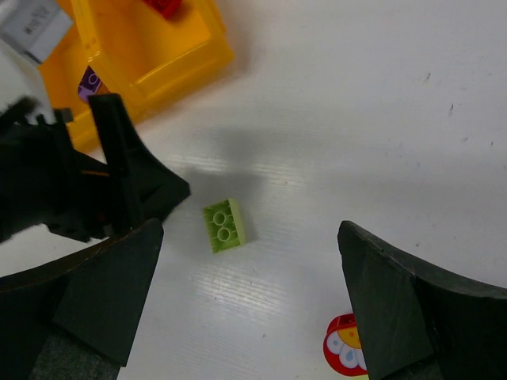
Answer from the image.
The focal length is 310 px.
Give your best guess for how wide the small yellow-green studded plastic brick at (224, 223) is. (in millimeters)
35
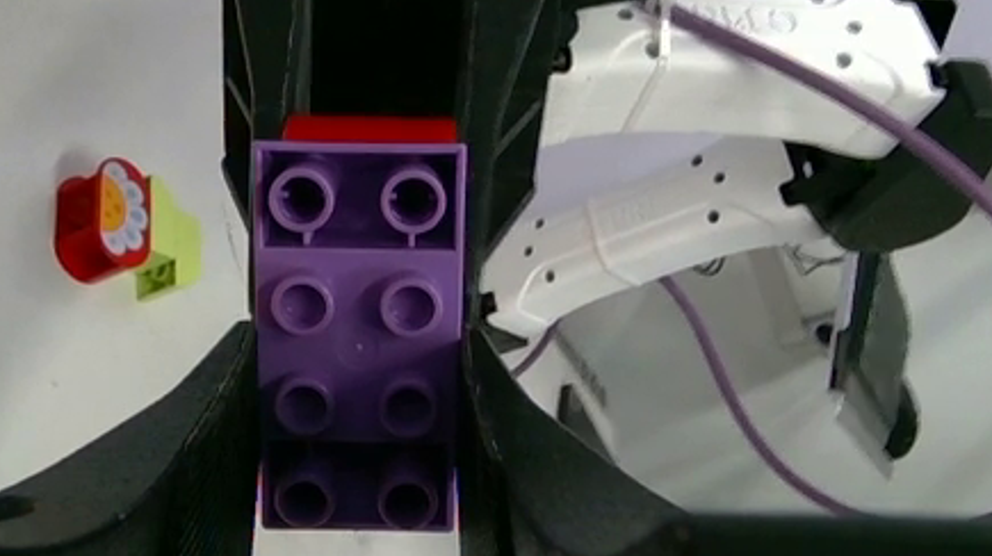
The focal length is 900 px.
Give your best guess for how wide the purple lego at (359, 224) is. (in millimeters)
30
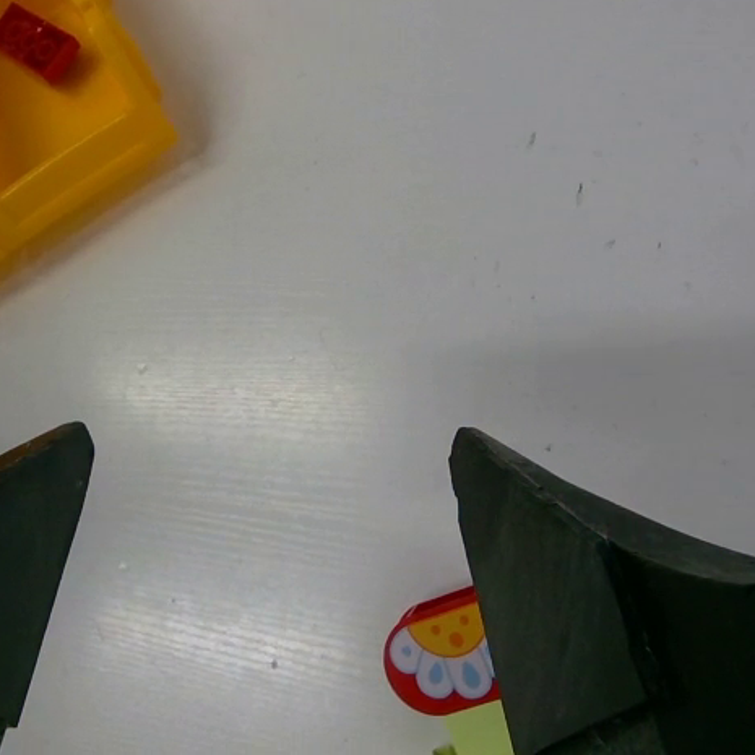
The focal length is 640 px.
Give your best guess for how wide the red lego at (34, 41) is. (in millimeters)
30
